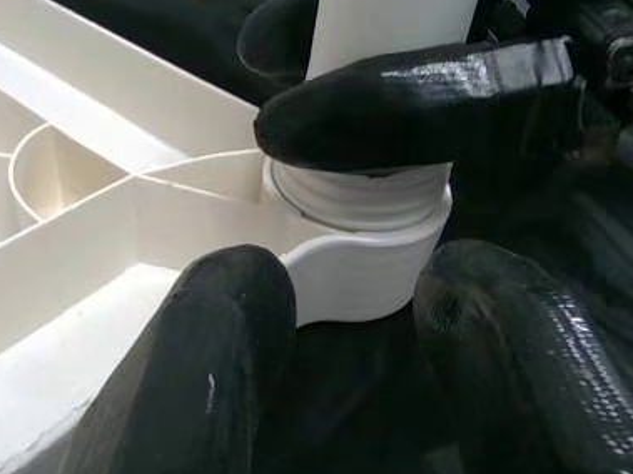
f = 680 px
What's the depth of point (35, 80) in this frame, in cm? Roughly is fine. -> Around 23 centimetres.
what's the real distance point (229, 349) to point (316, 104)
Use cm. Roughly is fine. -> I'd say 9 centimetres.
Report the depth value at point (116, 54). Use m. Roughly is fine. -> Its depth is about 0.22 metres.
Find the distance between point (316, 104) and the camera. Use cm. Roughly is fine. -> About 14 centimetres.
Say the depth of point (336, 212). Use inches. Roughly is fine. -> Close to 6 inches.
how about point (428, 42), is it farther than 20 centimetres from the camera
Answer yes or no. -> No
